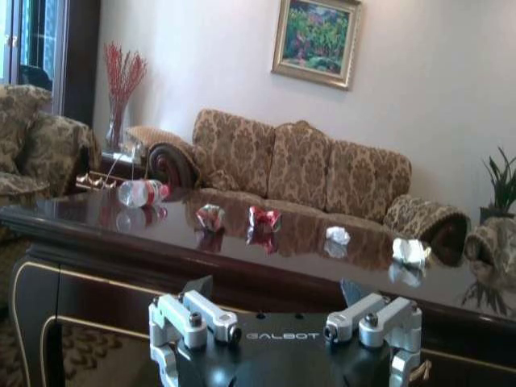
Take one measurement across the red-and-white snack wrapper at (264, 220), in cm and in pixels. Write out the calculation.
Physical span ≈ 10.6 cm
Edges: (249, 220), (280, 220)
Span in pixels = 280 - 249 = 31 px
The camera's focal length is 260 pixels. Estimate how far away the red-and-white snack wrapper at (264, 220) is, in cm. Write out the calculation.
Distance from the camera = focal length × physical span / span in pixels = 260 × 10.6 / 31 = 88.9 cm
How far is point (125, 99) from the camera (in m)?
2.534
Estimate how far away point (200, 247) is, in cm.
61.2
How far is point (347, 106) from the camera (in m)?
2.626
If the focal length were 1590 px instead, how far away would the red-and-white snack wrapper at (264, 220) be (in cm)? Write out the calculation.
Distance from the camera = focal length × physical span / span in pixels = 1590 × 10.6 / 31 = 543.7 cm
